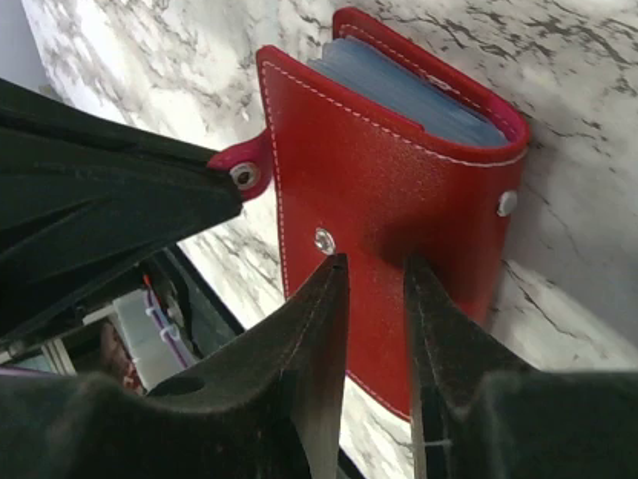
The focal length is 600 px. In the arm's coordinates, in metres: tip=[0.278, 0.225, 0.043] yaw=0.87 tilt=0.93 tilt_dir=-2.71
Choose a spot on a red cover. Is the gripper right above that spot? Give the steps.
Red cover: pixel (396, 192)
Going straight down, the gripper lands at: (462, 225)
Offset right in the picture ≈ 0.002 m
Offset up in the picture ≈ 0.020 m
Picture right, in the arm's axes = (cos(yaw), sin(yaw)) = (cos(0.87), sin(0.87)) = (0.645, 0.764)
Picture up, in the arm's axes = (-sin(yaw), cos(yaw)) = (-0.764, 0.645)
Move = offset right × picture right + offset up × picture up = 0.002 × (0.645, 0.764) + 0.020 × (-0.764, 0.645) = (-0.014, 0.014) m
Goal = tip + move = (0.278, 0.225) + (-0.014, 0.014) = (0.264, 0.239) m
Length of the move = √((-0.014)² + 0.014²) = 0.01980 m
Lined up (within 0.02 m)? 0.01980 < 0.02, so yes
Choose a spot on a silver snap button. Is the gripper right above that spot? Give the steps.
Silver snap button: pixel (324, 240)
Going straight down, the gripper lands at: (462, 225)
Offset right in the picture ≈ -0.028 m
Offset up in the picture ≈ -0.008 m
Picture right, in the arm's axes = (cos(yaw), sin(yaw)) = (cos(0.87), sin(0.87)) = (0.645, 0.764)
Picture up, in the arm's axes = (-sin(yaw), cos(yaw)) = (-0.764, 0.645)
Move = offset right × picture right + offset up × picture up = -0.028 × (0.645, 0.764) + (-0.008) × (-0.764, 0.645) = (-0.012, -0.027) m
Goal = tip + move = (0.278, 0.225) + (-0.012, -0.027) = (0.266, 0.198) m
Length of the move = √((-0.012)² + (-0.027)²) = 0.030 m
Lined up (within 0.02 m)? 0.030 ≥ 0.02, so no
